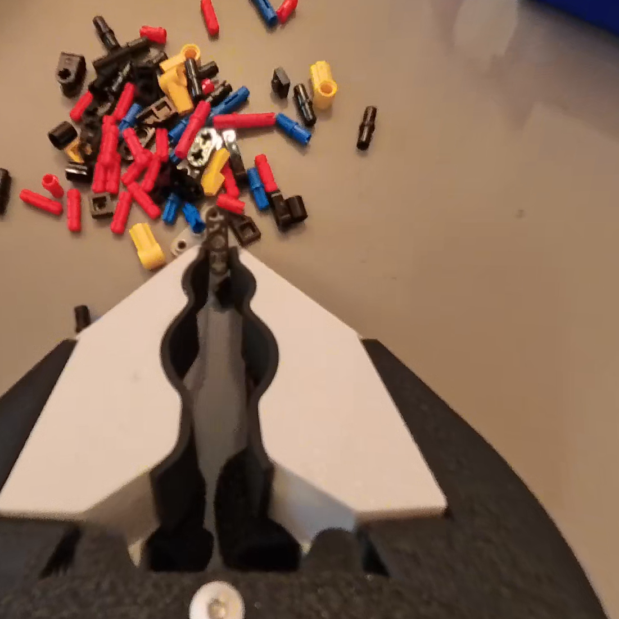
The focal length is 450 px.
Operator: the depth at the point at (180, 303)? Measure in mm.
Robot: Roughly 103 mm.
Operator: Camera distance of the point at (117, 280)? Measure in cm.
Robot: About 15.1 cm.
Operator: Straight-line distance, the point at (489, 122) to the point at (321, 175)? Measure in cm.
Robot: Approximately 7.1 cm.
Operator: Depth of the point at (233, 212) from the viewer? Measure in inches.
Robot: 6.4 in, roughly.
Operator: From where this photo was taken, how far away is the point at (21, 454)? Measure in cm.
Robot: Close to 6.4 cm.
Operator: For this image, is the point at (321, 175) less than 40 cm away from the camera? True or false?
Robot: True
